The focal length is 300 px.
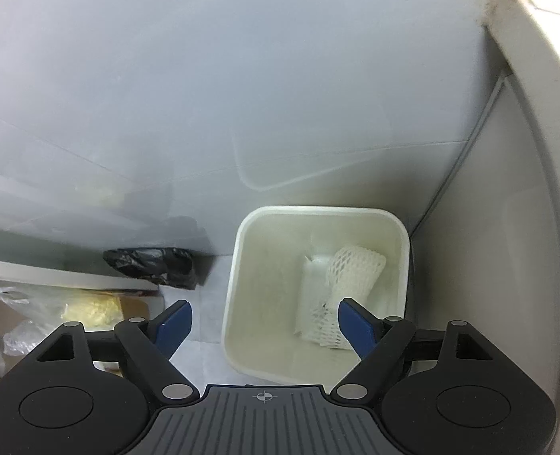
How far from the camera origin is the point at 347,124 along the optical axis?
0.196 m

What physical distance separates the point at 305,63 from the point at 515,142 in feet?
0.517

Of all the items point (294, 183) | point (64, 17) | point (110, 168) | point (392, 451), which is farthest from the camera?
point (294, 183)

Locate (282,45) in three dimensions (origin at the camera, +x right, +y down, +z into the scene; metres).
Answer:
(0.002, -0.086, 0.122)

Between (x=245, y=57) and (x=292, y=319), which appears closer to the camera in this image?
(x=245, y=57)

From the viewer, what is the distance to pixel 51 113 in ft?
0.472

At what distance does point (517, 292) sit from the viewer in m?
0.177

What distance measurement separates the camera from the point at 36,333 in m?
0.517

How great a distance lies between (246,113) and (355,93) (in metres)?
0.069

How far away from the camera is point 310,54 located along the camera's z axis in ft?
0.424

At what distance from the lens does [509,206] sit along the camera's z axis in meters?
0.184

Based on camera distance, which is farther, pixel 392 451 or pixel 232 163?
pixel 232 163

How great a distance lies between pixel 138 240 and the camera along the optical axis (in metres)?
0.577

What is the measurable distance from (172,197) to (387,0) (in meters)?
0.301

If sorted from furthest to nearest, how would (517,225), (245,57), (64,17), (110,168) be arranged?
1. (110,168)
2. (517,225)
3. (245,57)
4. (64,17)

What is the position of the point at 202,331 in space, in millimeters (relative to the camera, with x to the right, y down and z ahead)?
(-218, 293, 788)

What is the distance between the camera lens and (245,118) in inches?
7.36

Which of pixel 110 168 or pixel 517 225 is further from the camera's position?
pixel 110 168

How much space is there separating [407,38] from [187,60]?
4.27 inches

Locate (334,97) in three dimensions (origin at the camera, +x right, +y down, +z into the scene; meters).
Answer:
(0.033, -0.078, 0.166)

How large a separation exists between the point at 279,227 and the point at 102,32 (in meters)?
0.290

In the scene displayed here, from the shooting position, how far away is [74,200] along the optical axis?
0.308 meters

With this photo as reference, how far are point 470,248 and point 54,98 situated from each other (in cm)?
39.1
